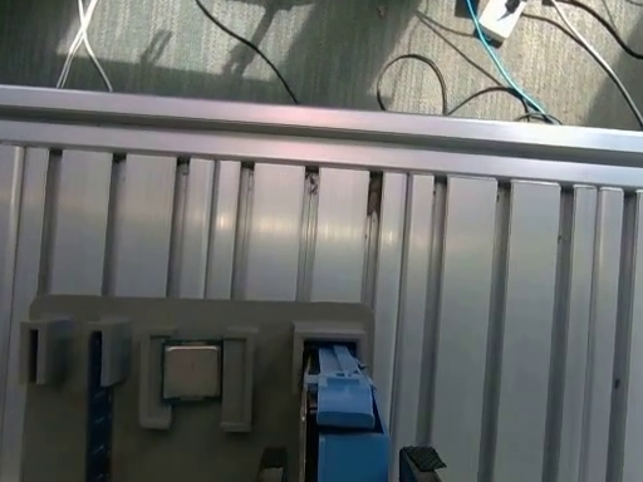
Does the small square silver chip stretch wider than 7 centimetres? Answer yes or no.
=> No
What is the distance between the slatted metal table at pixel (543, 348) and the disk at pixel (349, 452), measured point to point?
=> 21.0 centimetres
